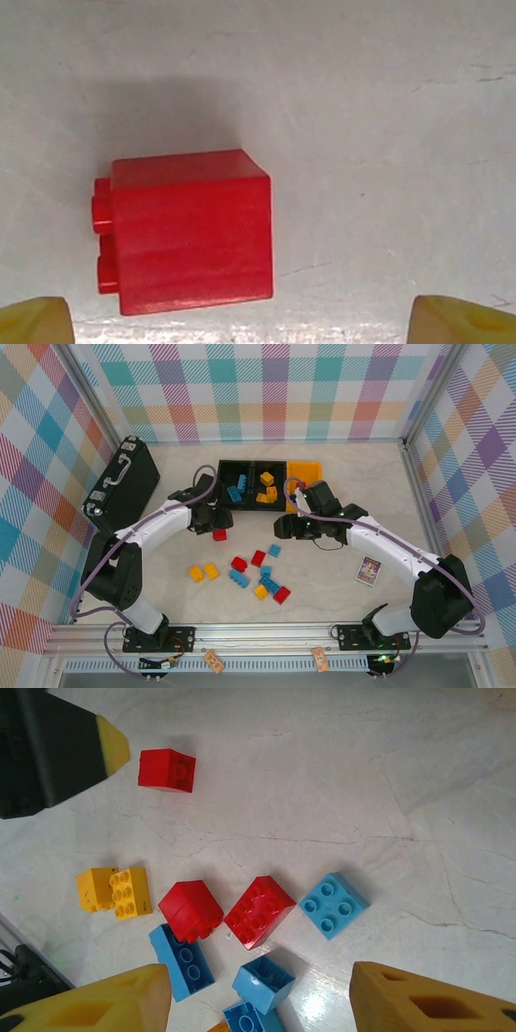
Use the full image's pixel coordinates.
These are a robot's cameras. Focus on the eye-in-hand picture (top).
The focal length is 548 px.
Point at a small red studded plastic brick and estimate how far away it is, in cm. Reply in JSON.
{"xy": [188, 230], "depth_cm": 13.0}
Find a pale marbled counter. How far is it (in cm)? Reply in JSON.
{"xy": [466, 133], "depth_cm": 17.7}
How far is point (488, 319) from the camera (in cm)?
8.0
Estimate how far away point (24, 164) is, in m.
0.151
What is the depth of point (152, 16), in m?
0.152
